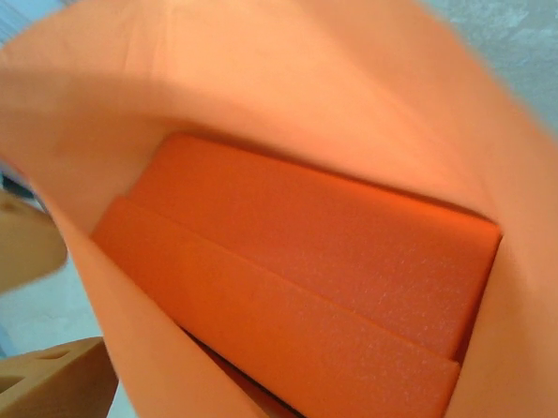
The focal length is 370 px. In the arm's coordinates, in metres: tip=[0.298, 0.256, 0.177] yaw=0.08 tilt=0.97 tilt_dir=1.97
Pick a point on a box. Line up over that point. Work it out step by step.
Box: at (309, 291)
Where the gripper would land: (313, 358)
Offset right in the picture ≈ -0.001 m
Offset up in the picture ≈ 0.019 m
Picture right, in the arm's axes = (cos(yaw), sin(yaw)) = (cos(0.08), sin(0.08)) = (0.997, 0.080)
Picture up, in the arm's axes = (-sin(yaw), cos(yaw)) = (-0.080, 0.997)
Move = offset right · picture right + offset up · picture up = -0.001 · (0.997, 0.080) + 0.019 · (-0.080, 0.997) = (-0.003, 0.019) m
Target = tip + move = (0.298, 0.256) + (-0.003, 0.019) = (0.295, 0.275) m
Length of the move = √((-0.003)² + 0.019²) = 0.019 m
Lined up to begin with (within 0.02 m)? 0.019 < 0.02, so yes
